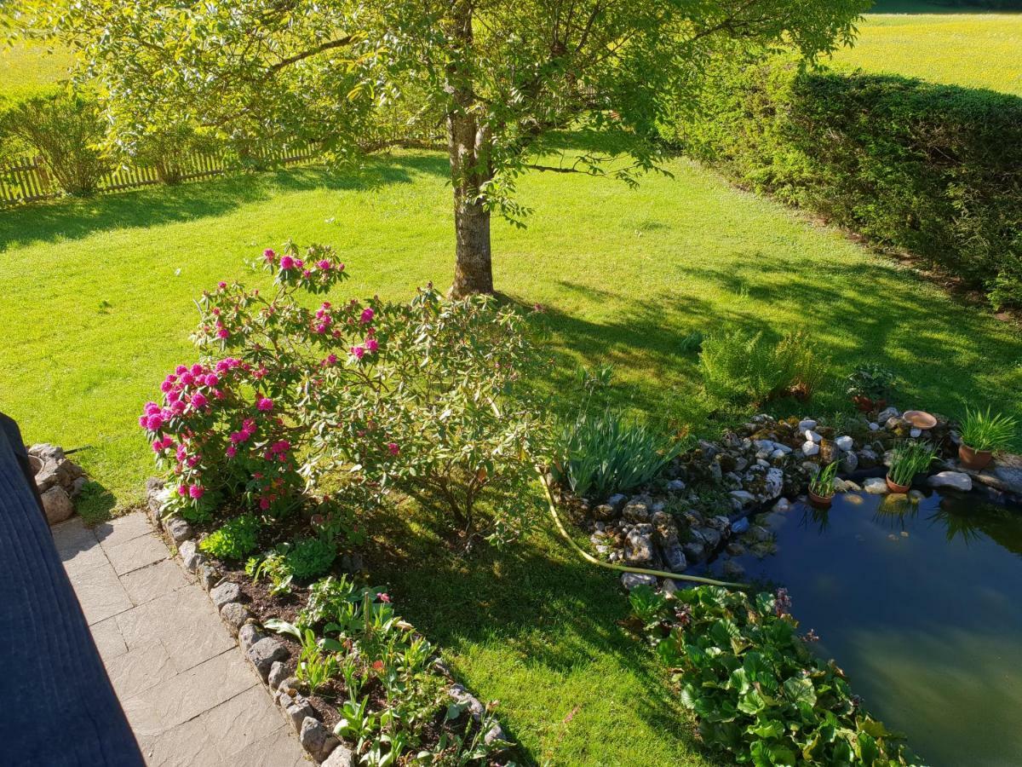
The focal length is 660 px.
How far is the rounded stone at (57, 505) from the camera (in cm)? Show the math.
Opposite edges: (52, 487), (65, 520)
Actual span ≈ 27.7 cm
Span in pixels = √((65 − 52)² + (520 − 487)²) = 35 px
Depth = focal length × actual span ÷ span in pixels = 660 × 27.7 ÷ 35 = 522.3 cm
